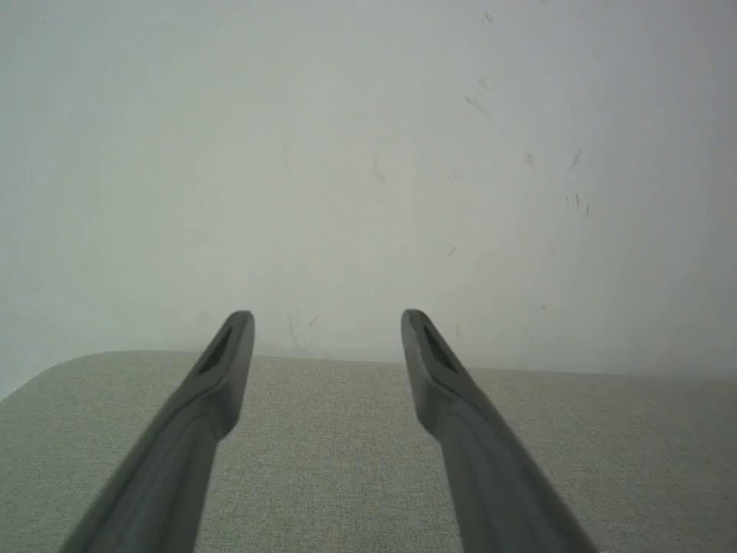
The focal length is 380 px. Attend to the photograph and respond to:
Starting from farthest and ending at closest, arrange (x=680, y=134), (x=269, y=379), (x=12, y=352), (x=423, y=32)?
(x=12, y=352), (x=680, y=134), (x=423, y=32), (x=269, y=379)

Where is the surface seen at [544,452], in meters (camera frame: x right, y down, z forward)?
(0.150, 0.151, 0.335)

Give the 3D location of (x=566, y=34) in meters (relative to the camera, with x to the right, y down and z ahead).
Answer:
(0.245, -0.300, 0.468)

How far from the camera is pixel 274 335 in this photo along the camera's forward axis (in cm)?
60.8

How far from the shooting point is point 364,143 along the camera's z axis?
508mm

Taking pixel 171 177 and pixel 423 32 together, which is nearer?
pixel 423 32

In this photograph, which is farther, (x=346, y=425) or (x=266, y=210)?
(x=266, y=210)

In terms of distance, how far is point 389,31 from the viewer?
462mm

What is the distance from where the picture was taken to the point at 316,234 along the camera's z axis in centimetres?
55.1

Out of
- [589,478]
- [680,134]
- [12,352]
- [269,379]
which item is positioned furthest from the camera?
[12,352]

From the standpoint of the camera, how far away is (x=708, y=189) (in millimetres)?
541

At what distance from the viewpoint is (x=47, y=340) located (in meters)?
0.602

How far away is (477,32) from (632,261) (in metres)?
0.394

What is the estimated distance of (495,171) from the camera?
52.6 centimetres

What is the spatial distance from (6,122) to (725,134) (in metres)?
0.991

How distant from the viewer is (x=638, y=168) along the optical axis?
0.528 m

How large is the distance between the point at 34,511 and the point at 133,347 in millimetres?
401

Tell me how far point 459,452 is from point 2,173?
72.5 cm

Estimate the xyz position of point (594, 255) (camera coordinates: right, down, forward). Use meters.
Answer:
(0.330, -0.031, 0.573)

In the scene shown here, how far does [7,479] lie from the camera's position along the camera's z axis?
26.8 cm

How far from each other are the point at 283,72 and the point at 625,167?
0.475 metres

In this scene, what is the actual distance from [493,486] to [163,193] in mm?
578

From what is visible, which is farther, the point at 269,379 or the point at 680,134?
the point at 680,134
